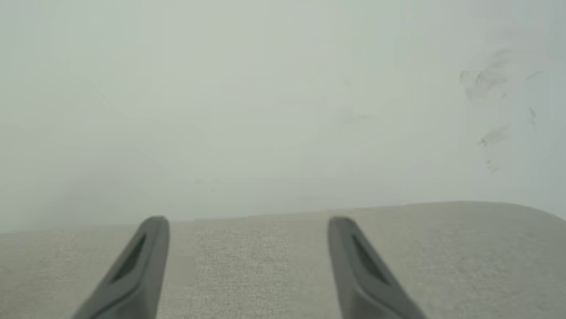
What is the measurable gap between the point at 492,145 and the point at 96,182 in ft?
2.035

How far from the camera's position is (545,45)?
0.607 metres

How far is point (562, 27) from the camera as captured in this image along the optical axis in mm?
601

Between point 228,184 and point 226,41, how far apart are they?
0.697 ft

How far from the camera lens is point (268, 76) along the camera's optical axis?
1.935 feet

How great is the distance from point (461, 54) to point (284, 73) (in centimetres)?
24.8

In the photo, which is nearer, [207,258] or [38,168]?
[207,258]

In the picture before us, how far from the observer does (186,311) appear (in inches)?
12.50

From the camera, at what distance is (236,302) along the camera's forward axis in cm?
32.7

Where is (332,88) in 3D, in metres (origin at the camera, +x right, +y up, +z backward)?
(0.070, 0.100, -0.603)

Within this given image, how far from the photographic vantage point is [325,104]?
2.000 feet

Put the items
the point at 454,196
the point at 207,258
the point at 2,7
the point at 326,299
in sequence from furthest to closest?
the point at 454,196 → the point at 2,7 → the point at 207,258 → the point at 326,299

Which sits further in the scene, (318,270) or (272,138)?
(272,138)

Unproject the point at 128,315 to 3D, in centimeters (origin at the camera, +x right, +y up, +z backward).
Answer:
(-3.1, -3.1, -7.6)

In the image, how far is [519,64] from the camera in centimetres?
61.3

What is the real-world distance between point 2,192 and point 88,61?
268 millimetres

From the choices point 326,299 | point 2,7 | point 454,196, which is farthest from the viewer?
point 454,196

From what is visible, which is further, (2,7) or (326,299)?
(2,7)

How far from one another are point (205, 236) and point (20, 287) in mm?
190

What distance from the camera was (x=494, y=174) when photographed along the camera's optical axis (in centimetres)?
66.9

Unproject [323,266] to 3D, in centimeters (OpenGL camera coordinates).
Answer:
(3.8, -10.0, -37.8)

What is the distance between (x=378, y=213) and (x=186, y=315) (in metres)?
0.267

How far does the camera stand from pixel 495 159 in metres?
0.660
